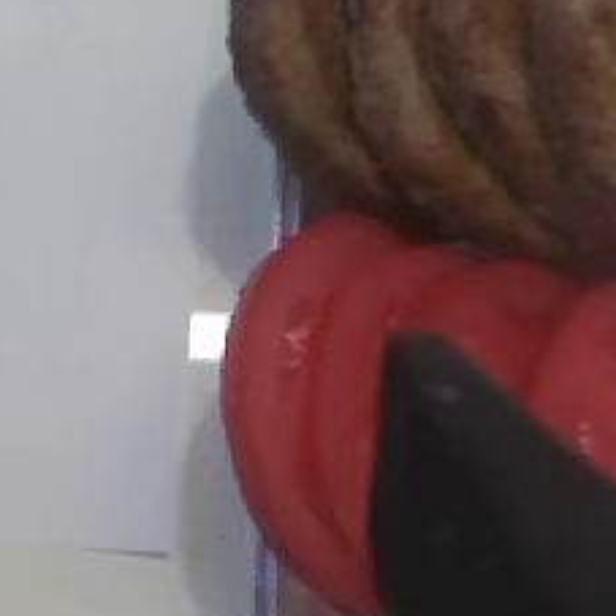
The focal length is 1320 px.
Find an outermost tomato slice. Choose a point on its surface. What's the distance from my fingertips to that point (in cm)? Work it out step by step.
Where the fingertips would meet: pixel (163, 431), depth ≈ 12.2 cm
Outermost tomato slice: pixel (264, 375), depth ≈ 26.0 cm
Ahead = object depth - fingertip depth = 26.0 - 12.2 = 13.8 cm
Right of the fingertips ≈ 1.9 cm
Down from the fingertips ≈ 1.7 cm
Straight-line distance = √(ahead² + right² + down²) = √(13.8² + 1.9² + 1.7²) = 14.0 cm
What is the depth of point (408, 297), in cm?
27.8
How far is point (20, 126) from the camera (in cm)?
36.4
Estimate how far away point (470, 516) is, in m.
0.090
